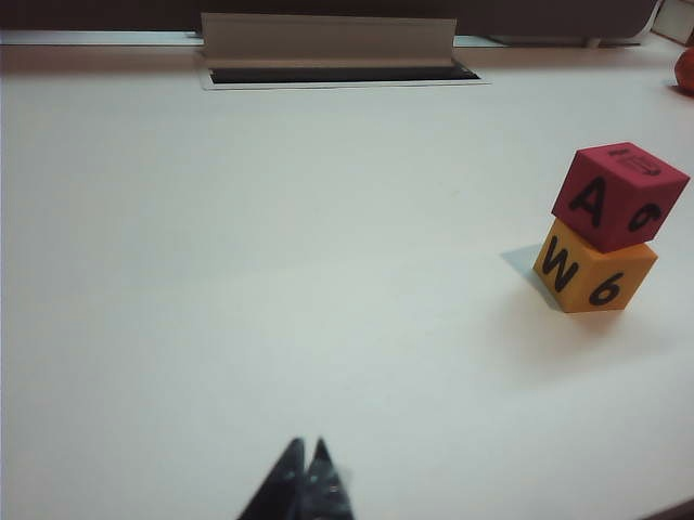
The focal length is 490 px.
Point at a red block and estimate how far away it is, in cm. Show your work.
Position in the image: (620, 192)
Opposite edges: (570, 170), (662, 223)
Span in pixels = sqrt((662 - 570)^2 + (223 - 170)^2) = 106 px
Actual span ≈ 6.9 cm
Distance = focal length * actual span / span in pixels = 490 * 6.9 / 106 = 31.9 cm
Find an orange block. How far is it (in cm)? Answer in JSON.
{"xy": [587, 278], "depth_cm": 32.8}
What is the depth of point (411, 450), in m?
0.257
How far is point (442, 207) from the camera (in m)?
0.438
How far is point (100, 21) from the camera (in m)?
0.620
